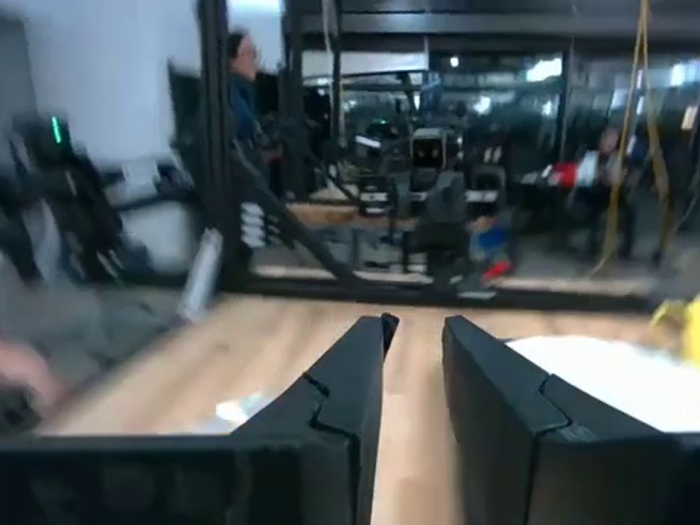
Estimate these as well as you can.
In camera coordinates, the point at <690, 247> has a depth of 369.6 cm.
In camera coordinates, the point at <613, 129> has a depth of 362.2 cm.
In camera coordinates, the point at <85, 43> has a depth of 362.3 cm.
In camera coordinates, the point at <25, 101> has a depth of 374.4 cm.
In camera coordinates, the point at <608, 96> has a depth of 358.5 cm.
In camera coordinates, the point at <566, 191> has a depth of 375.4 cm.
